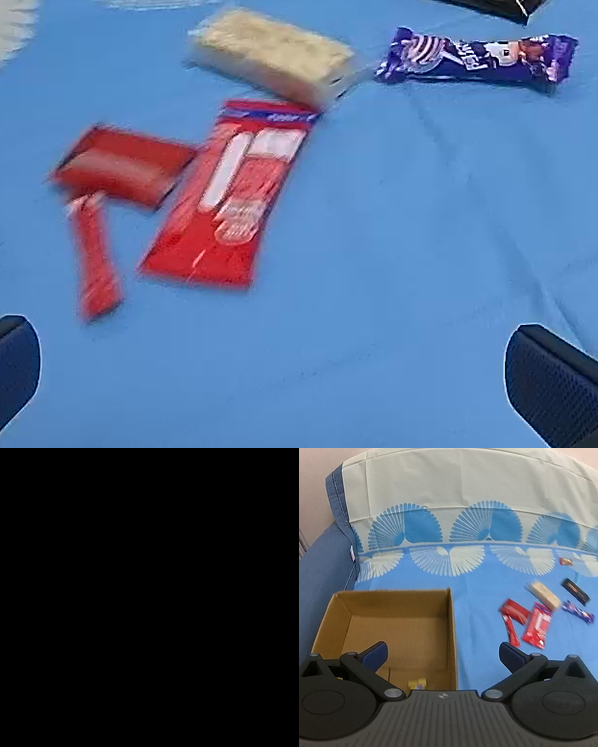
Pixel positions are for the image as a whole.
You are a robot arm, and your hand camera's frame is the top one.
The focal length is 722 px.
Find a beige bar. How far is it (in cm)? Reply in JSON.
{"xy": [271, 52], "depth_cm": 44.9}
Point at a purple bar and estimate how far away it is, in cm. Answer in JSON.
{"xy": [478, 57], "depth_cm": 41.0}
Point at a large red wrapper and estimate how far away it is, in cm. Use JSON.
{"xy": [232, 191], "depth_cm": 39.7}
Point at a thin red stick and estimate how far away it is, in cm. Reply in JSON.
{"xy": [98, 254], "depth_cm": 38.9}
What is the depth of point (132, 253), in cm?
39.0
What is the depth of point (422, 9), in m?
0.486
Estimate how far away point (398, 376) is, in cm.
30.4
